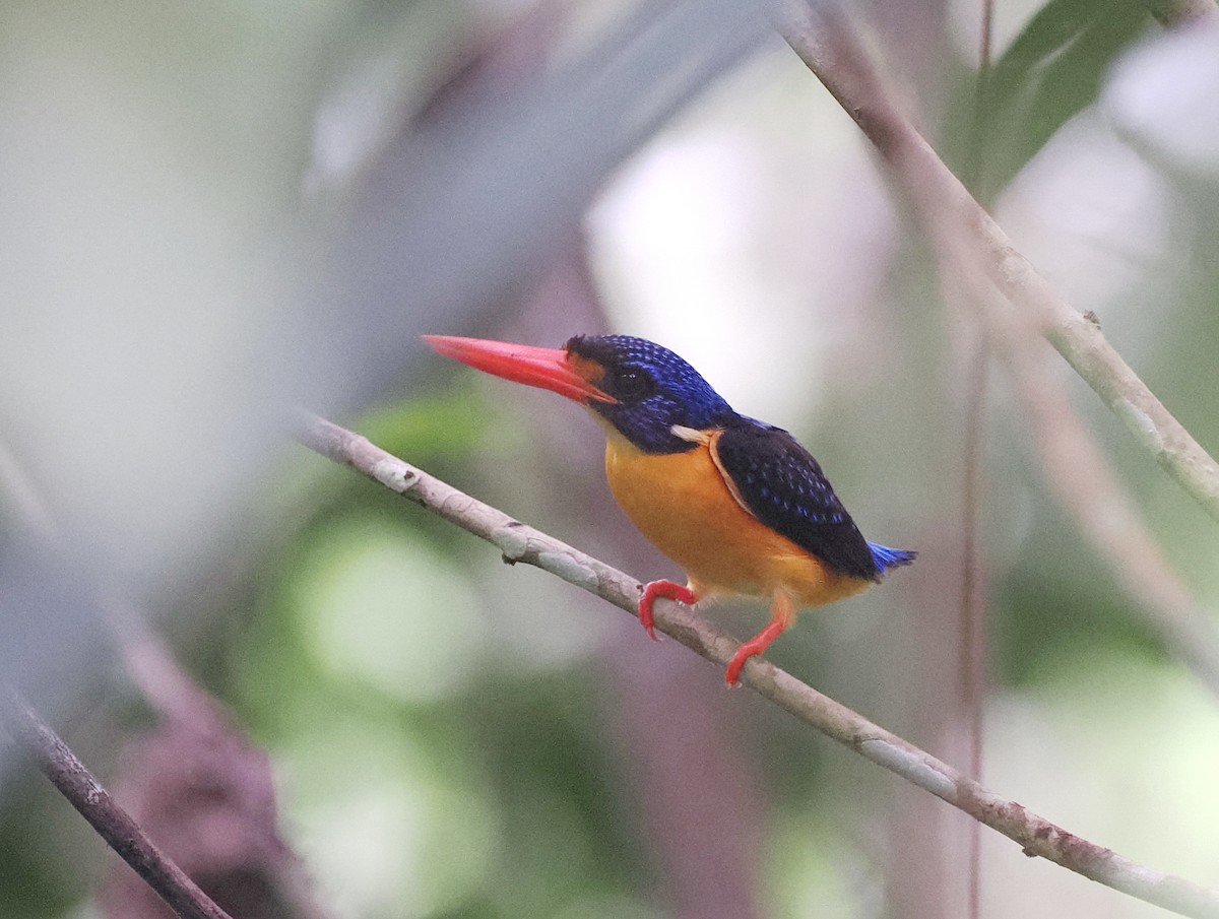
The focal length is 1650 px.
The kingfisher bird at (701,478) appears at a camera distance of 31 cm.
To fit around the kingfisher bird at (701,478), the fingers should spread 4 cm.
